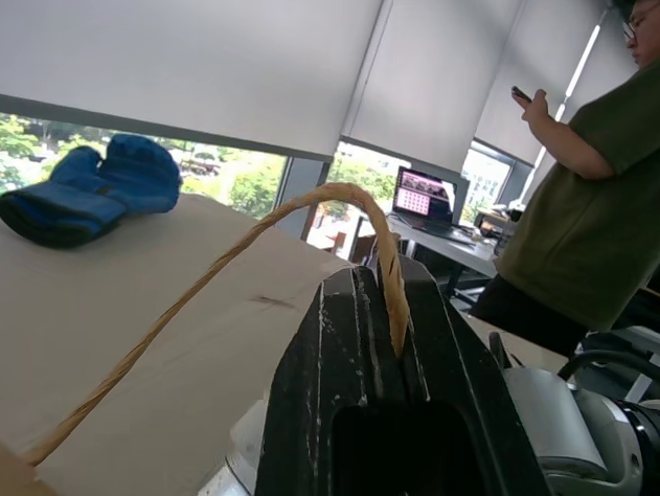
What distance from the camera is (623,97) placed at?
91.1 cm

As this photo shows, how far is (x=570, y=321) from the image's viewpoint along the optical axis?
38.79 inches

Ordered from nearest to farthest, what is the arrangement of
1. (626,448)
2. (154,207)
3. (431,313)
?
(431,313)
(626,448)
(154,207)

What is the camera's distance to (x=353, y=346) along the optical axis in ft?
0.209

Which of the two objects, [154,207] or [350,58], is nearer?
[154,207]

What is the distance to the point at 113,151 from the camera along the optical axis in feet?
2.287

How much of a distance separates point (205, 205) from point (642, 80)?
101.4 cm

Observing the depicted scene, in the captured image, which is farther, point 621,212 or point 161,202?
point 621,212

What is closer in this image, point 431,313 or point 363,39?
point 431,313

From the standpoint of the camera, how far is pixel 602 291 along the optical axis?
953 mm

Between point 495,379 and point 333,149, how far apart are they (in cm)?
121.2

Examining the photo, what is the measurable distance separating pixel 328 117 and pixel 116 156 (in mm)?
615

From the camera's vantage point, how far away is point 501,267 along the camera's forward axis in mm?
1075

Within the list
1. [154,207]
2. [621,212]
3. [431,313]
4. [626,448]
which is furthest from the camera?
[621,212]

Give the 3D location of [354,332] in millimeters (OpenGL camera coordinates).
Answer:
(4, -13, -66)

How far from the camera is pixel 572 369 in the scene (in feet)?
0.806

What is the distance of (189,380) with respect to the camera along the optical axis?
33.5 cm

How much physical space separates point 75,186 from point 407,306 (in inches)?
25.76

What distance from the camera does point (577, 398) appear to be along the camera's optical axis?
21.8 centimetres

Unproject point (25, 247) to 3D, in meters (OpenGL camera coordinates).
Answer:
(-0.344, 0.001, -0.461)

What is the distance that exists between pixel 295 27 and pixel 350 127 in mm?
392

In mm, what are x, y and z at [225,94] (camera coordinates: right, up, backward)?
(-221, 325, -870)

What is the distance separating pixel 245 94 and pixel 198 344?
680 mm
